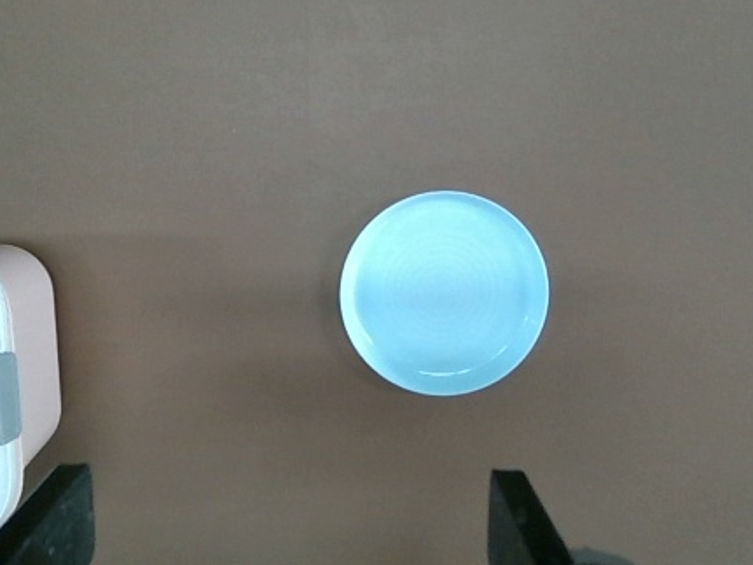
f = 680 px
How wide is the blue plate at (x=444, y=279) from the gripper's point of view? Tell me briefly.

The width of the blue plate at (x=444, y=279) is 18.3 cm.

